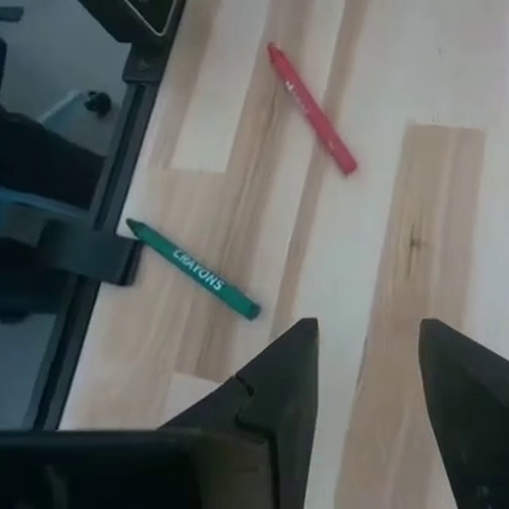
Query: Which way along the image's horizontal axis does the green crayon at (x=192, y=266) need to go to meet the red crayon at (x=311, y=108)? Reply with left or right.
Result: Right.
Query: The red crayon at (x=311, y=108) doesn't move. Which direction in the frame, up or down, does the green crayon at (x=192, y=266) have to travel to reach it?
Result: Up.
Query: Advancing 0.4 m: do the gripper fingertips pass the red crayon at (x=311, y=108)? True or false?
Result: True.
